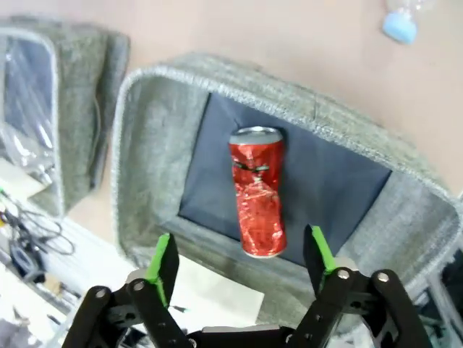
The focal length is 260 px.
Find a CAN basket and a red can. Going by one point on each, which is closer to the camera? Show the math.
CAN basket: at (145, 87), depth ≈ 18.6 cm
Red can: at (257, 199), depth ≈ 24.6 cm
Depths: 18.6 < 24.6
Closer: CAN basket
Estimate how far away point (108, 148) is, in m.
0.32
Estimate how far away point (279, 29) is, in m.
0.22
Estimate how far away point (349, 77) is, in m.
0.23
